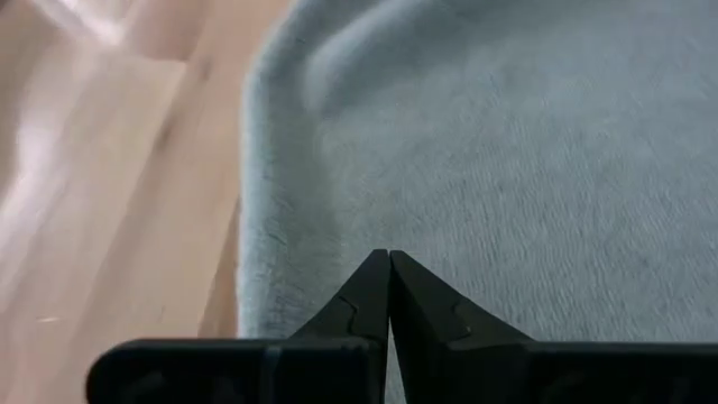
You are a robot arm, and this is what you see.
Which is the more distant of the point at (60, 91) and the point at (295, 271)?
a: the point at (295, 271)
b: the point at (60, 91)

b

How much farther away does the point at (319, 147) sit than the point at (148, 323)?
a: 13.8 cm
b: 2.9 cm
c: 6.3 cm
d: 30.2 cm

b

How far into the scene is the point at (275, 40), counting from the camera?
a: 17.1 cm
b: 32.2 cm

a

